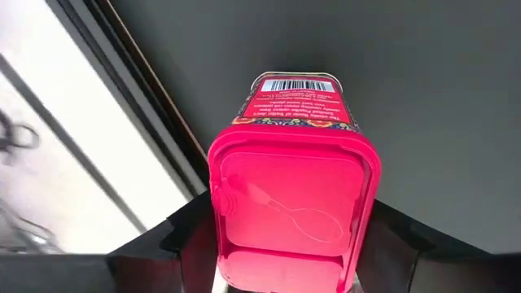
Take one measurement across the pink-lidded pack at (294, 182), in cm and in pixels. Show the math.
Actual size: about 4.6 cm
Endpoints: (210, 182), (378, 182)
Size in pixels = 378 - 210 = 168 px
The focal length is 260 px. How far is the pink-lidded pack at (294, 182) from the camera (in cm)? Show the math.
Distance from the camera = focal length * actual size / size in pixels = 260 * 4.6 / 168 = 7.1 cm
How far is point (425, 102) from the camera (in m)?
0.14
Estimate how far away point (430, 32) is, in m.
0.13
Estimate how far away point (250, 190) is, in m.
0.07
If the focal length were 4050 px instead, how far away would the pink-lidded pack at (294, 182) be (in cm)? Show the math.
Distance from the camera = focal length * actual size / size in pixels = 4050 * 4.6 / 168 = 110.9 cm
